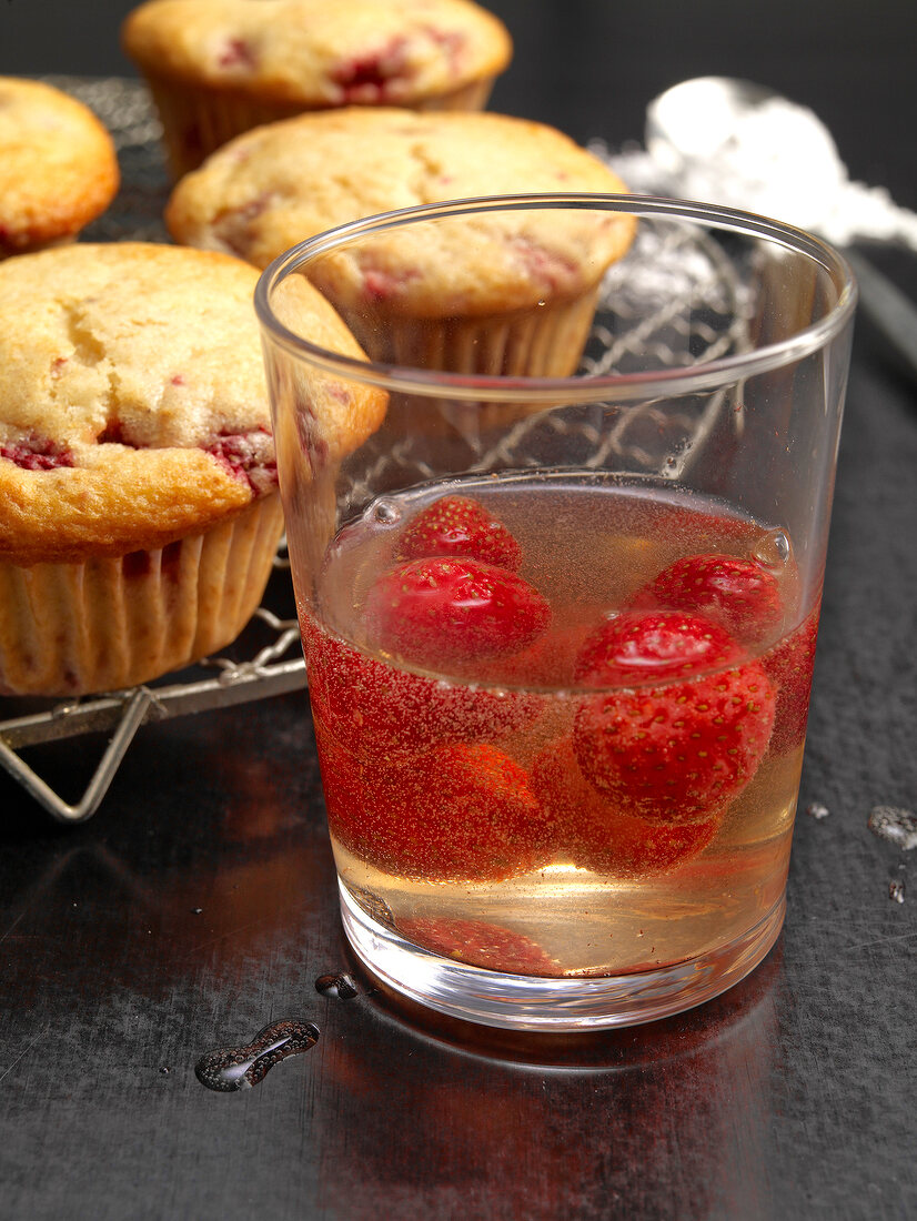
Q1. Give the depth of the clear glass tumbler near (562, 586) relative to the camera. In mm, please. No need to be exact.
A1. It's 271 millimetres away.

Q2. Give the depth of the glass base near (552, 994) relative to the camera. In mm, please. No need to be exact.
A2. It's 278 millimetres away.

Q3. Give the depth of the glass rim near (562, 383) relative to the camera. In mm, please. No need to be exact.
A3. It's 239 millimetres away.

Q4. Give the depth of the whole strawberry near (436, 814) relative to the camera. In mm, please. No need to be exact.
A4. It's 271 millimetres away.

Q5. Give the depth of the point at (763, 769) relative to the camera. In mm, please. No need to be exact.
A5. It's 272 millimetres away.

Q6. Give the depth of the point at (397, 908) relative to the camera. In mm, please. No need to be exact.
A6. It's 284 millimetres away.

Q7. Camera distance of the point at (466, 895)? In mm, please. No need to be exact.
A7. About 274 millimetres.

Q8. How far away from the viewer does the point at (406, 350) sit? In mm, please. No need to be exact.
A8. I'd estimate 293 millimetres.

